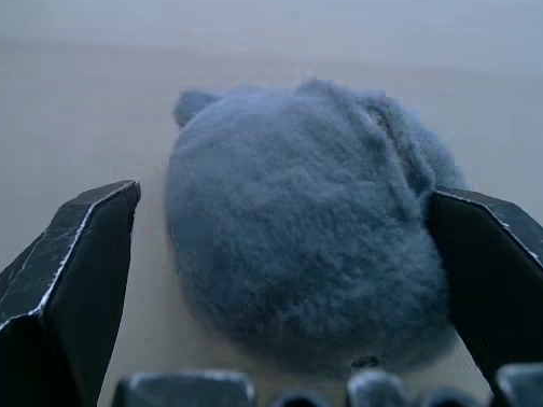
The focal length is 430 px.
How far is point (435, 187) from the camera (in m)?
0.093
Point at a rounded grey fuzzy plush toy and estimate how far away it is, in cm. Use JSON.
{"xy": [303, 219], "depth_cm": 8.0}
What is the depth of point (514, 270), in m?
0.067
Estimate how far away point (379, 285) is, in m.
0.078
